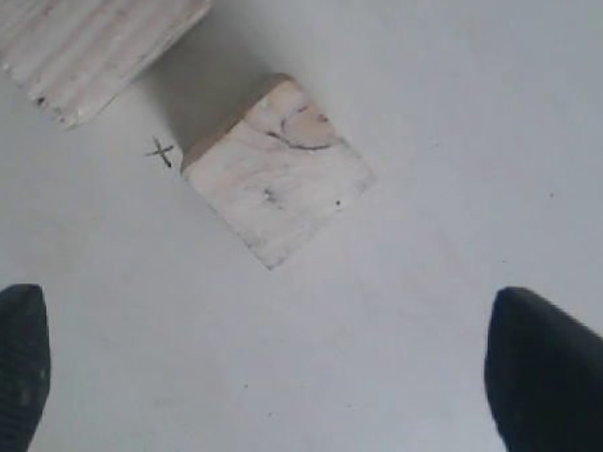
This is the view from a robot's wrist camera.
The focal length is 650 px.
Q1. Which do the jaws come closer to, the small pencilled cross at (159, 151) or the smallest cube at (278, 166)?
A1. the smallest cube

